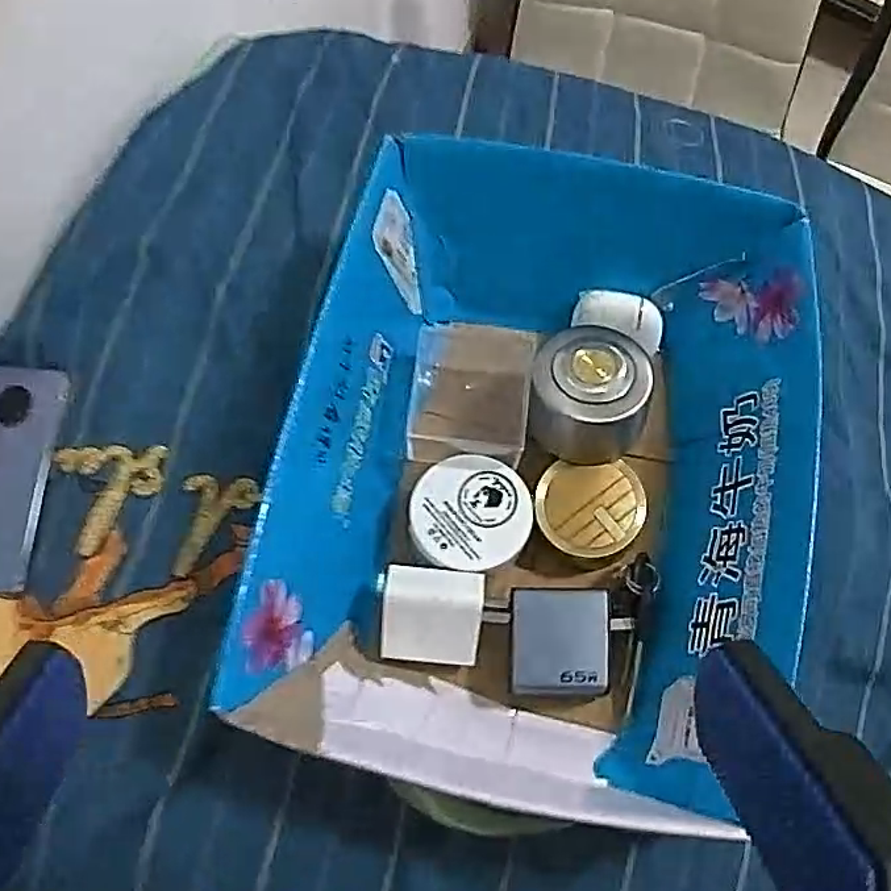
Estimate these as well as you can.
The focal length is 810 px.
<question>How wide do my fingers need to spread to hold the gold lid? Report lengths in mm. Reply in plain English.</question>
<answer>The gold lid measures 62 millimetres across.</answer>
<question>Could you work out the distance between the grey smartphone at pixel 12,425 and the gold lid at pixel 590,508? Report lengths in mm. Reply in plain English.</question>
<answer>The direct distance between the grey smartphone at pixel 12,425 and the gold lid at pixel 590,508 works out to 354 millimetres.</answer>
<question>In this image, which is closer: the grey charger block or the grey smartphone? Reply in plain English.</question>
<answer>Out of the grey charger block and the grey smartphone, closest to the camera is the grey charger block.</answer>
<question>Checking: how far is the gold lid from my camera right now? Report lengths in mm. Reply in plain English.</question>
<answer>Looking through the camera, the gold lid is about 424 millimetres away.</answer>
